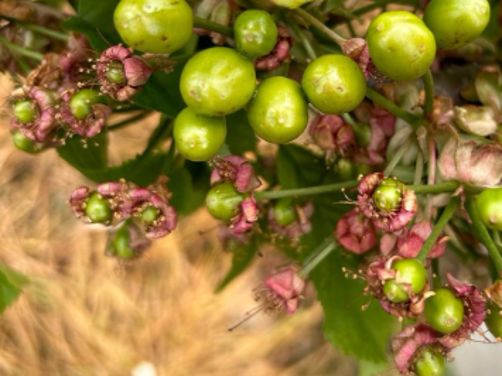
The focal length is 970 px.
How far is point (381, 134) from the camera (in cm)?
16.4
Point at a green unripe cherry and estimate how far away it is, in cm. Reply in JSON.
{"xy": [154, 20], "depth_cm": 12.7}
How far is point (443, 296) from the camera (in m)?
0.142
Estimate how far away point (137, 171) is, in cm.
17.9
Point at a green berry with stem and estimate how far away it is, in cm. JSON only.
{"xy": [218, 81], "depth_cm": 13.1}
